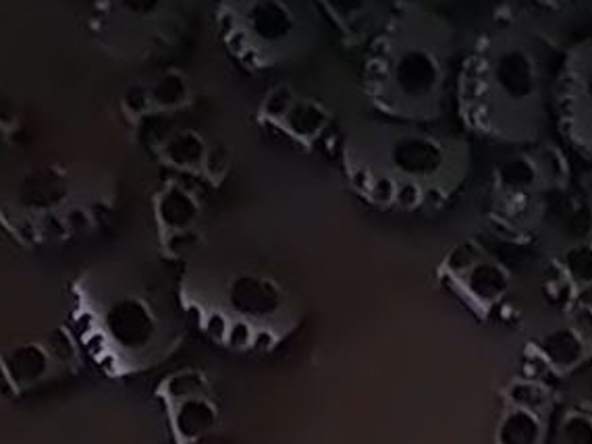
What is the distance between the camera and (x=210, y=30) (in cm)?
24.5

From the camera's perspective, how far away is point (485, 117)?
0.234 meters

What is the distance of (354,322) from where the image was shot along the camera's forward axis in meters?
0.225

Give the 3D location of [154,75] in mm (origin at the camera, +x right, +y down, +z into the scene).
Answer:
(-25, -26, 243)

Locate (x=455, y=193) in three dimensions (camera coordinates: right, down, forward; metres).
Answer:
(0.027, -0.005, 0.230)

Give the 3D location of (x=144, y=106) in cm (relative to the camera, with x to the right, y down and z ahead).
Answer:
(-2.7, -2.0, 24.1)

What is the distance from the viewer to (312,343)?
0.735 ft

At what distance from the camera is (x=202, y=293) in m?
0.226

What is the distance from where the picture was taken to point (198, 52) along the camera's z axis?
0.244m

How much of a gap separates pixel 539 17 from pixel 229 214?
6.5 centimetres

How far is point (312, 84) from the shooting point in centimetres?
24.1

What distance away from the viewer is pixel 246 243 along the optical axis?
0.231 meters

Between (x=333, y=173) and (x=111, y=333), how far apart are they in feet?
0.154

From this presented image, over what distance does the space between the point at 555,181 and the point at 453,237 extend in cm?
2.1

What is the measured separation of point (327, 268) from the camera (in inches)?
8.97

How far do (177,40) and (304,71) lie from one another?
24 millimetres

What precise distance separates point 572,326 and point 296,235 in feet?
0.161

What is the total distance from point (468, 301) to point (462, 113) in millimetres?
34
